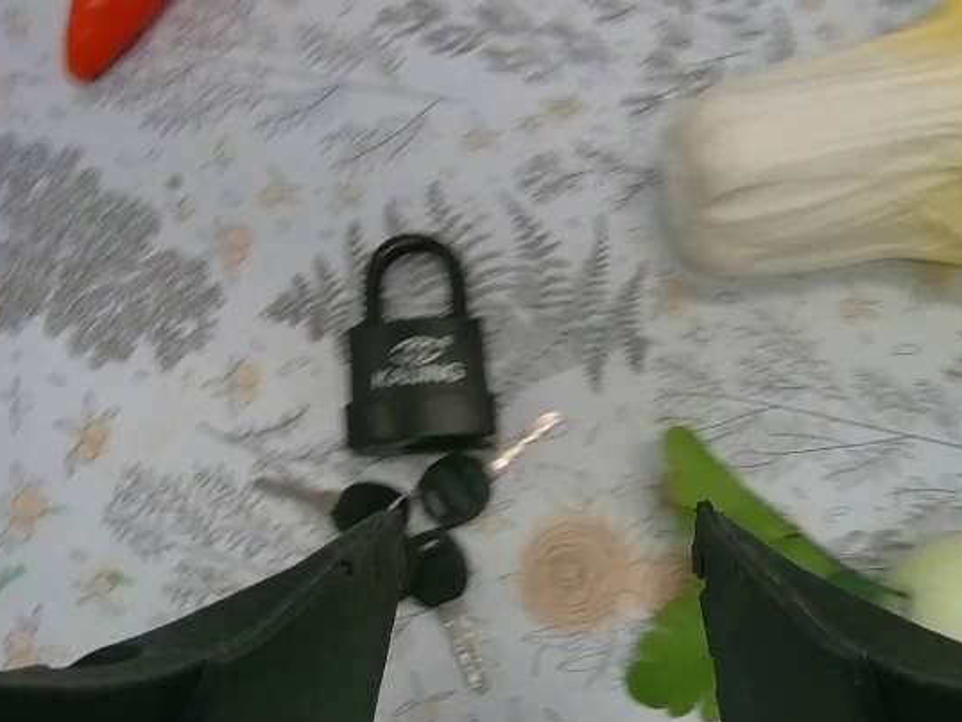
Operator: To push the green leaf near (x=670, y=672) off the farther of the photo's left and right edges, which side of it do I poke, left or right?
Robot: right
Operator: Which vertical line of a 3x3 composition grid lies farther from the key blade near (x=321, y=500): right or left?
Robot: right
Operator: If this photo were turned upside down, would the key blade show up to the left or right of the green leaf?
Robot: right
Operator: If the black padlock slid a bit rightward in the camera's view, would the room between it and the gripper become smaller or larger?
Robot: smaller
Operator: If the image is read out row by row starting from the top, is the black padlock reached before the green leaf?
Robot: yes
